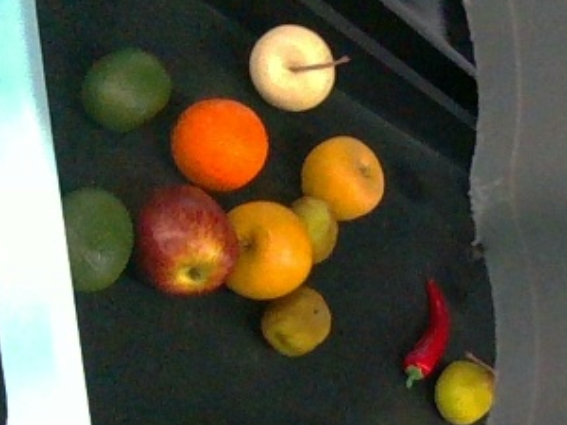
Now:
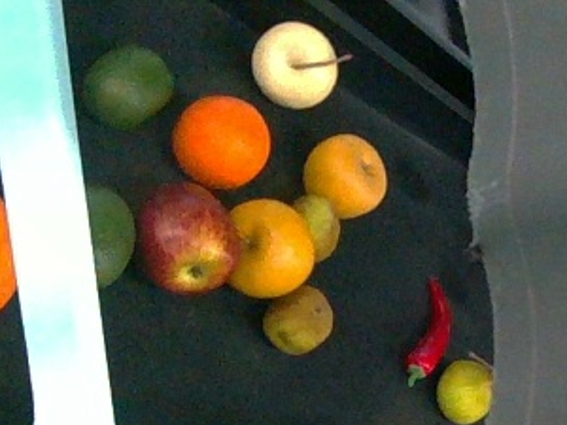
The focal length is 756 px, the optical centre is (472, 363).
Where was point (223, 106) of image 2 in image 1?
[221, 109]
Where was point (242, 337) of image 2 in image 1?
[240, 338]
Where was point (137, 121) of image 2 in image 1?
[134, 124]
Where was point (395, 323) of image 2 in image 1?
[393, 325]
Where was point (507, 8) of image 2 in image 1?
moved
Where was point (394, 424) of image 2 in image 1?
out of view
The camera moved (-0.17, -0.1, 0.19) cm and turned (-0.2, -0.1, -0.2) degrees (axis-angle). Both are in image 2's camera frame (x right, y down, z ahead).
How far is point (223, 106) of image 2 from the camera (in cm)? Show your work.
In image 1: (221, 109)
Lens distortion: small
With the camera's turn undone = (221, 109) rotated by (0.2, 0.1, 0.2) degrees = (223, 105)
Parallax in y = 105 - 106 = -1 px, too small to triangulate
Depth ≈ 61.7 cm
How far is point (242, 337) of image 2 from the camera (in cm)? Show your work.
In image 1: (240, 338)
Lens distortion: small
With the camera's turn undone = (240, 338) rotated by (0.2, 0.1, 0.2) degrees = (242, 335)
Parallax in y = 335 - 337 = -2 px, too small to triangulate
Depth ≈ 63.3 cm
